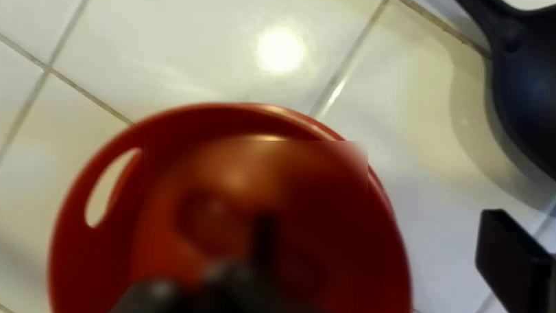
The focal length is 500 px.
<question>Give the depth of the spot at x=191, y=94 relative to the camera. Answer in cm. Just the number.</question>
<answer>22.8</answer>
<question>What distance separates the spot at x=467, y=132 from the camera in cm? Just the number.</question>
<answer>21.7</answer>
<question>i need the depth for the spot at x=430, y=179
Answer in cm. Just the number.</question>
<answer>22.0</answer>
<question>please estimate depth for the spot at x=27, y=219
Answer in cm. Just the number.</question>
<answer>24.1</answer>
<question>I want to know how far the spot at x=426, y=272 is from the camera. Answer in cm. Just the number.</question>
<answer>22.4</answer>
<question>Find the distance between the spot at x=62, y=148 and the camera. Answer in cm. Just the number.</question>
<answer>23.7</answer>
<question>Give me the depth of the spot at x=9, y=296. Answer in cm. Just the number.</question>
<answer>24.6</answer>
